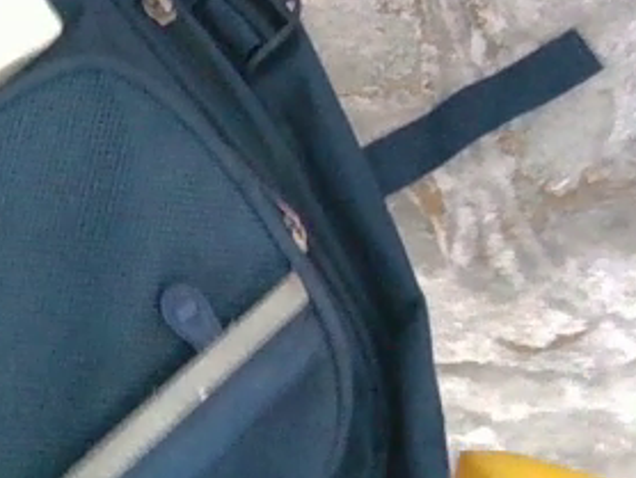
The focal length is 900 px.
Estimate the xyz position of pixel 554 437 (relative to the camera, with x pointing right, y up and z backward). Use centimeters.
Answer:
(9.4, -7.9, -38.4)

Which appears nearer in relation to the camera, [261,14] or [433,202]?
[261,14]

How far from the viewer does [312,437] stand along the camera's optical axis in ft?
0.90

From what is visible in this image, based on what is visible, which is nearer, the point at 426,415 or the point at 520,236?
the point at 426,415

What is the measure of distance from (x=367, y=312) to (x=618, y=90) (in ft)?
0.66

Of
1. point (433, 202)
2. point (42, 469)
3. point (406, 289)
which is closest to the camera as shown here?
point (42, 469)

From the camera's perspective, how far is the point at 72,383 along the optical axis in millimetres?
259

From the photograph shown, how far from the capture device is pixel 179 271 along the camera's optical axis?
26.9 centimetres

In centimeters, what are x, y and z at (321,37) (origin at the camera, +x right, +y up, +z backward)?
(0.1, 8.9, -39.3)

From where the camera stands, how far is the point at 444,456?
0.29 m

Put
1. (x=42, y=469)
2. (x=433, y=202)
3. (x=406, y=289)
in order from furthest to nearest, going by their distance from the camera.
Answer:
(x=433, y=202) > (x=406, y=289) > (x=42, y=469)

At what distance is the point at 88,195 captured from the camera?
26.4 cm

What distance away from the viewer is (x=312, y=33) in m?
0.39

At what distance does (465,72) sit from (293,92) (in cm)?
11.9

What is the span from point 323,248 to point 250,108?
5.5 cm

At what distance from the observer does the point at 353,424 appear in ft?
0.94

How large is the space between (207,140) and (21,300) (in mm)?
74

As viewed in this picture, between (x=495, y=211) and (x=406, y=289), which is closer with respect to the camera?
(x=406, y=289)

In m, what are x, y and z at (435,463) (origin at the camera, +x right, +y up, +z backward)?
(0.035, -0.068, -0.289)

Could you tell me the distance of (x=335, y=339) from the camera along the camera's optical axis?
0.917 feet

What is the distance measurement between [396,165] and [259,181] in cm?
11.4

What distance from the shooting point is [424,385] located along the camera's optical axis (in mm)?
297

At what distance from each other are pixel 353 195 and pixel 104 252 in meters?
0.09
